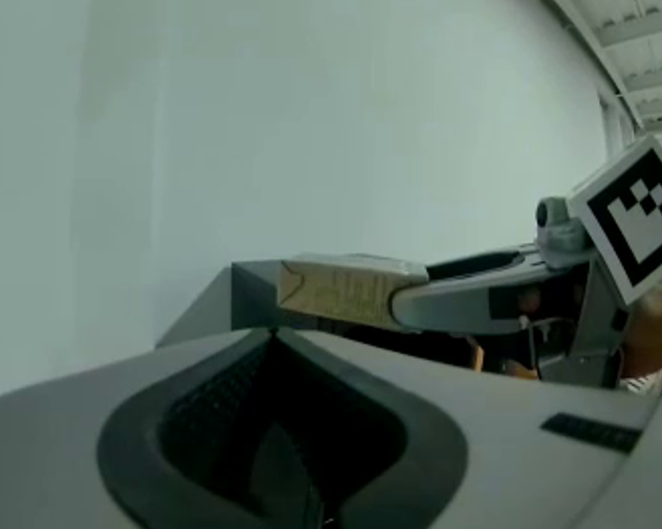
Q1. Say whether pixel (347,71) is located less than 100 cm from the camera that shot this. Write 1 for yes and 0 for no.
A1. 1

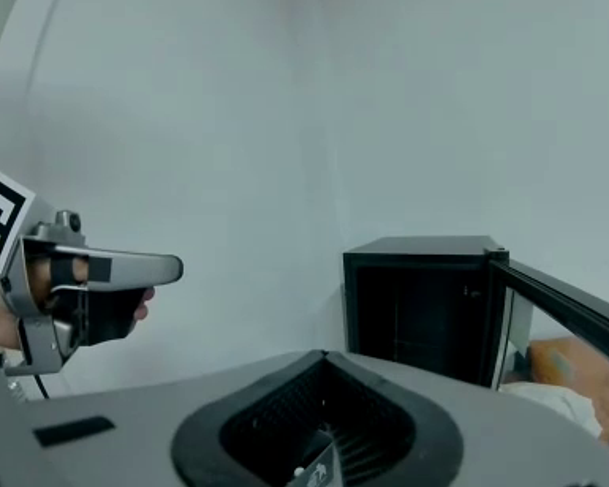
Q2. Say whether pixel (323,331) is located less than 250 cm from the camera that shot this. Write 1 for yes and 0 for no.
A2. 1

